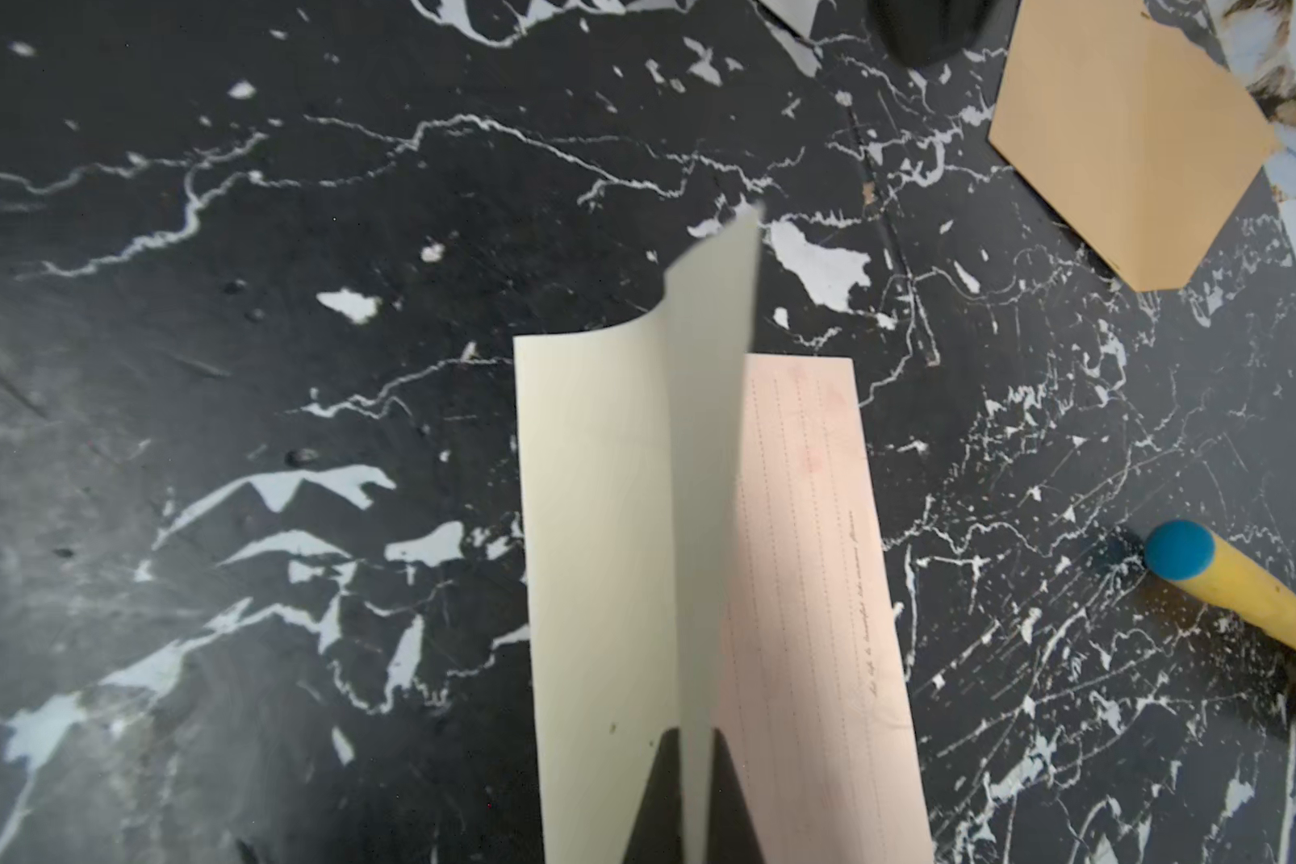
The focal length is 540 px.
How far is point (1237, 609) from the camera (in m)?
0.223
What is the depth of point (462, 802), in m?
0.106
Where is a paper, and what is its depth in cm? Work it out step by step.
Pixel: (1135, 133)
Edges: (1018, 17), (1223, 224)
Size in the image = √((1223 − 1018)² + (224 − 17)²) = 291 px
Real size ≈ 14.8 cm
Depth = focal length × real size ÷ size in the image = 540 × 14.8 ÷ 291 = 27.5 cm
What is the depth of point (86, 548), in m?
0.088
